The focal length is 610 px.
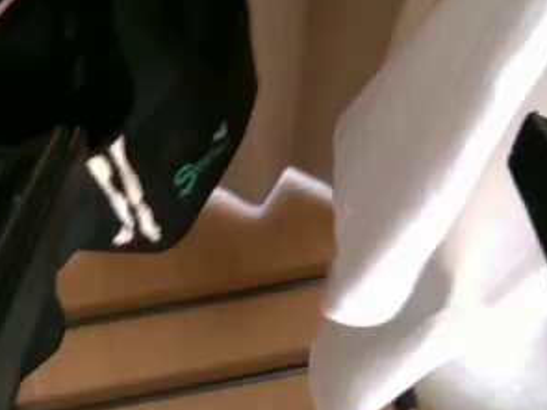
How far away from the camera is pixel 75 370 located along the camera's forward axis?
1.158m

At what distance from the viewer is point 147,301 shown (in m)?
1.230

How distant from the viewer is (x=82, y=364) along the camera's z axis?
1164 millimetres

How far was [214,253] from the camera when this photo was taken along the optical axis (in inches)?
50.22

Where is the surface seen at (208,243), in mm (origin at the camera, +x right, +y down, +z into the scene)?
(-140, 81, 1282)

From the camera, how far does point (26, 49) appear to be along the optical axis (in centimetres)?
33.2

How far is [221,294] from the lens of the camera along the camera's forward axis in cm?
124.0

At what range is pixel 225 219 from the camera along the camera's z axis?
4.282ft

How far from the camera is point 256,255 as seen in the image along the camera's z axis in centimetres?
127.7

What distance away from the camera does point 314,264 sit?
1267 millimetres
